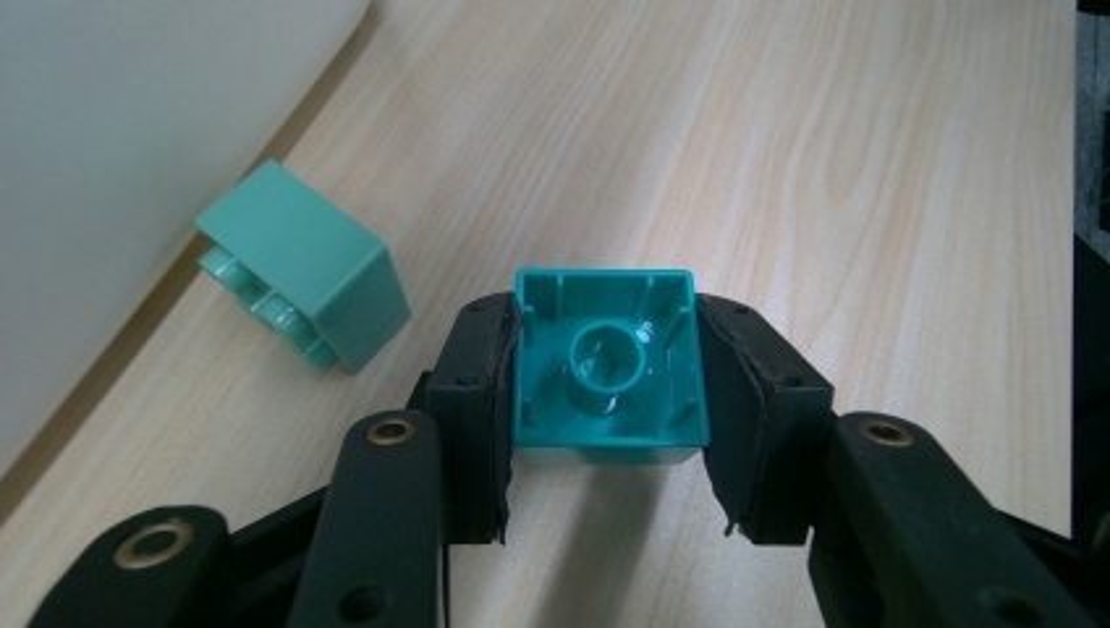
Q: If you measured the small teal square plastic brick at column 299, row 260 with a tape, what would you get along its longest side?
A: 41 millimeters
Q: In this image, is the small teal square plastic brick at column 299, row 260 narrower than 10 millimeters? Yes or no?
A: no
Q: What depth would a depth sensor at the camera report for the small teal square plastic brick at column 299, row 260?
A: 102 millimeters
